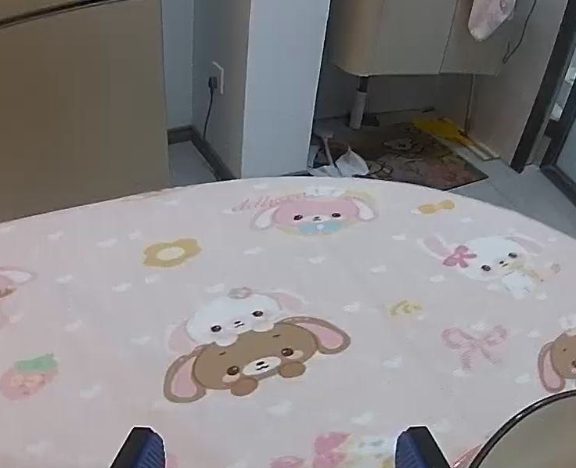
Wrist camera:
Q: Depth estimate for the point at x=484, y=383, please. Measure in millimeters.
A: 234
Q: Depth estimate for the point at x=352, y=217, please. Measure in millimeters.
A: 335
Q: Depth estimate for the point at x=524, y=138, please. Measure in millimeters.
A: 1891
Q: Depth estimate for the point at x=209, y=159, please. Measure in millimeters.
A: 1715
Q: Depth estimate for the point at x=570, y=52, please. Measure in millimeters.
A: 1623
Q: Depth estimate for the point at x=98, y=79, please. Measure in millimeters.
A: 1002
